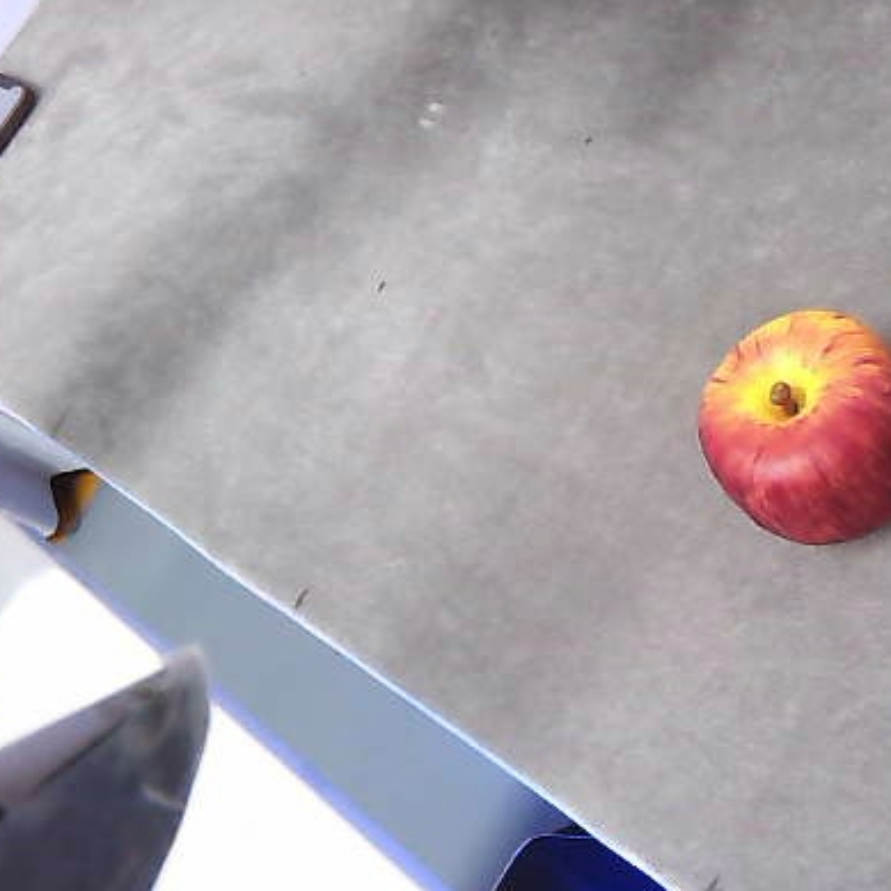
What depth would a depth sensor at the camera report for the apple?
approx. 312 mm
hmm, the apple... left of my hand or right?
right
